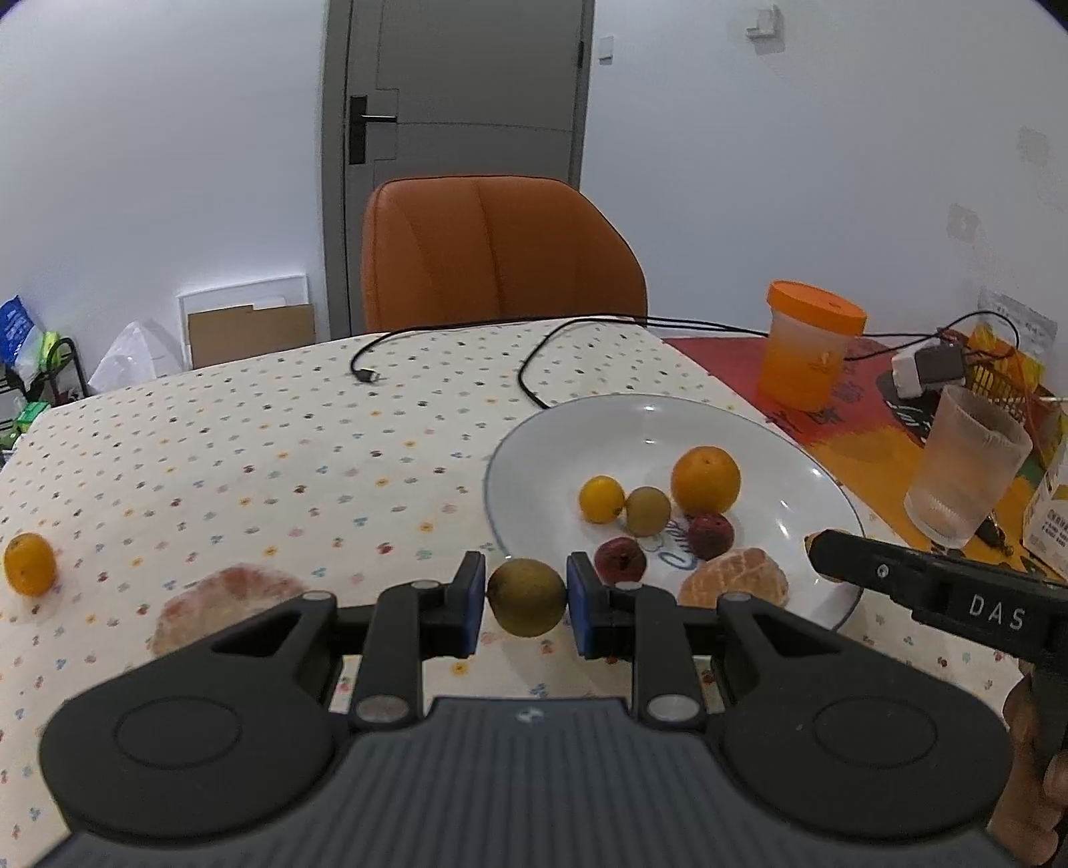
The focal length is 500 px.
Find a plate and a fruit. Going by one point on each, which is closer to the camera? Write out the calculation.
Plate: pixel (632, 438), depth ≈ 31.8 cm
Fruit: pixel (524, 591), depth ≈ 12.8 cm
Compare the depths: 12.8 < 31.8
Answer: fruit
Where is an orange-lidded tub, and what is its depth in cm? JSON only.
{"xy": [814, 324], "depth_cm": 37.6}
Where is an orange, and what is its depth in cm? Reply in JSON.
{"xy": [706, 477], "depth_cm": 26.2}
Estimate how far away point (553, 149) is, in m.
1.522
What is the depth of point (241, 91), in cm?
104.0
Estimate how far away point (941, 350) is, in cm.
43.1
